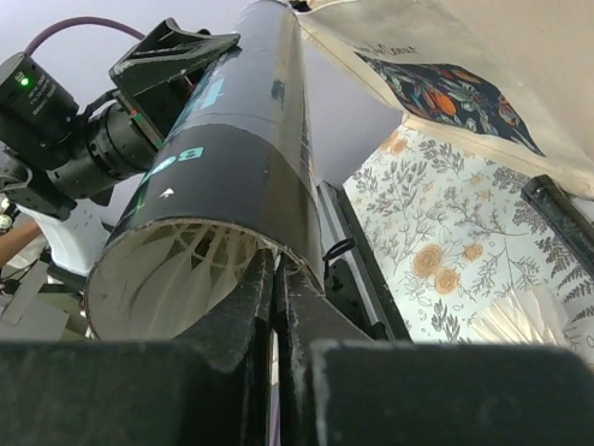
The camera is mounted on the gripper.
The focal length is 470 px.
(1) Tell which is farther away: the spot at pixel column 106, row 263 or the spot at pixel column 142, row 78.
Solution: spot at pixel column 142, row 78
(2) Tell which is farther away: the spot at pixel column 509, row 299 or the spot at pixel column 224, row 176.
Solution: spot at pixel column 509, row 299
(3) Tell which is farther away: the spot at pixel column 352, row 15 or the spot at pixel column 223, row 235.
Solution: spot at pixel column 352, row 15
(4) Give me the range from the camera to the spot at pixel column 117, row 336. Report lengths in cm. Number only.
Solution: 14.2
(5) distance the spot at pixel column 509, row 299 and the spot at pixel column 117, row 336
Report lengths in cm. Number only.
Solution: 29.1
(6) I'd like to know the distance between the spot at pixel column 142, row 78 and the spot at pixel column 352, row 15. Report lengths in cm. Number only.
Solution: 18.8
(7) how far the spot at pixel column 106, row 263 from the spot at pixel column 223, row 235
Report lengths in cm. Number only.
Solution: 5.1
